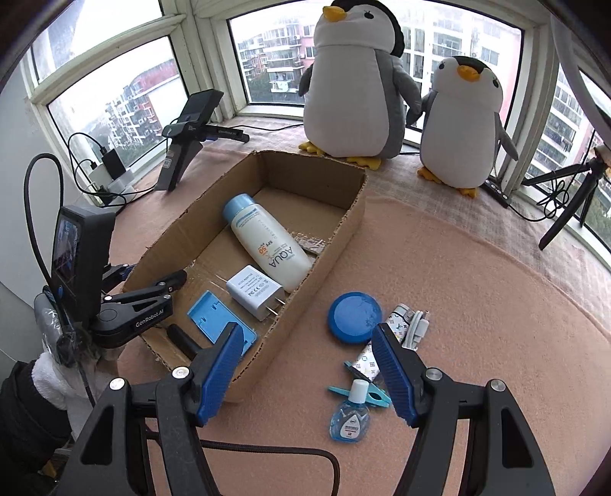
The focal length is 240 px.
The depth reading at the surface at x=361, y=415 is 15.2cm.
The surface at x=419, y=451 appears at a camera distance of 4.1cm.
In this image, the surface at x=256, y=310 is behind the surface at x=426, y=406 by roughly 14.0cm.
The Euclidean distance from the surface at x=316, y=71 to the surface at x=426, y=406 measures 41.0cm.
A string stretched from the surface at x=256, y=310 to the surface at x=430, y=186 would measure 30.7cm.
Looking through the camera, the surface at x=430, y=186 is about 31.4cm away.
